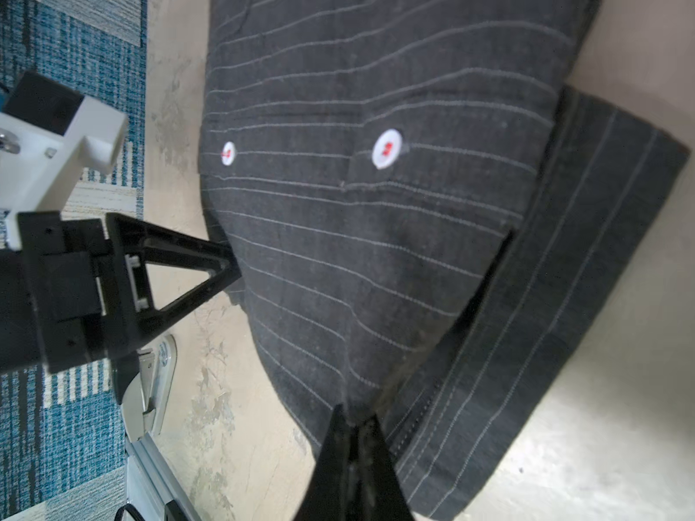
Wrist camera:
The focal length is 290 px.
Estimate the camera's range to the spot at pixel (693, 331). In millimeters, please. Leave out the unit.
89

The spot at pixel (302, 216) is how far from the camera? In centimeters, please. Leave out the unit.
14.2

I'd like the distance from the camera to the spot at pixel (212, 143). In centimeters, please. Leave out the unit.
21.1

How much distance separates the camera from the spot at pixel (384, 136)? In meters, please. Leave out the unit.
0.106

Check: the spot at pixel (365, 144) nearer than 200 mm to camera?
yep

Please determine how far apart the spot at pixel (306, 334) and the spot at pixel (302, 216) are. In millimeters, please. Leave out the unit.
53

